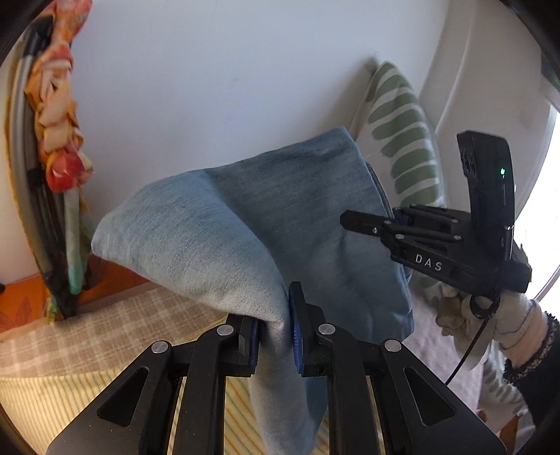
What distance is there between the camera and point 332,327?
7.8cm

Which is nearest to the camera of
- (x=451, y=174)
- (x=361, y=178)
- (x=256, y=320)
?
(x=256, y=320)

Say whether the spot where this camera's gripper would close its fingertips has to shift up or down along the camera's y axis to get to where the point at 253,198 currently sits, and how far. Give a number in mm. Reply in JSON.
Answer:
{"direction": "up", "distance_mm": 64}

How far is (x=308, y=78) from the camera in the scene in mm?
298

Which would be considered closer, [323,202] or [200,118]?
[323,202]

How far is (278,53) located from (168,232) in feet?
0.97

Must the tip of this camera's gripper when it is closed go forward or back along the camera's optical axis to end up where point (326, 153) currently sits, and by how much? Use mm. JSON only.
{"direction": "forward", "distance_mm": 61}

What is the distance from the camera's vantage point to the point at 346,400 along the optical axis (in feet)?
0.14

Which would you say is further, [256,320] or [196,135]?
[196,135]

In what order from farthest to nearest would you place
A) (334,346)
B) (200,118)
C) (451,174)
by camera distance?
(451,174), (200,118), (334,346)

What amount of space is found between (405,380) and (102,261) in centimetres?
34.3

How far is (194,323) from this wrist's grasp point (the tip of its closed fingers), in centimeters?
14.7

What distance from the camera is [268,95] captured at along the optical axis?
28.1 centimetres

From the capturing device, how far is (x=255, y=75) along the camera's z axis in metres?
0.24

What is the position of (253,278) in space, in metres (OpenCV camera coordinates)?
(-0.011, 0.022, 0.101)

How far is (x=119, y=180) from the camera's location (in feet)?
0.71

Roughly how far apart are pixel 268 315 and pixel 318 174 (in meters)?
0.14

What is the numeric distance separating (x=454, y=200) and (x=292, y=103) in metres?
1.03

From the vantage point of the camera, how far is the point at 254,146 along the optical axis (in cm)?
33.8

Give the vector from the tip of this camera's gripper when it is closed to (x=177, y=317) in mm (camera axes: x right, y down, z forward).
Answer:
(-115, 64, 88)

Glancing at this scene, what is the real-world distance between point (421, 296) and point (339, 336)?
0.46m

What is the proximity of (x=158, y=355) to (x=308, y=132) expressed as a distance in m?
0.43

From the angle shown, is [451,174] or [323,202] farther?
[451,174]

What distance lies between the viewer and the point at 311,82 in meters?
0.31

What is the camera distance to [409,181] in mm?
392

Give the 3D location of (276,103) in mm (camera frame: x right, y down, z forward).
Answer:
(0, -209, 301)

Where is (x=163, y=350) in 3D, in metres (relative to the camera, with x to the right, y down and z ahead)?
(-0.041, 0.043, 0.062)
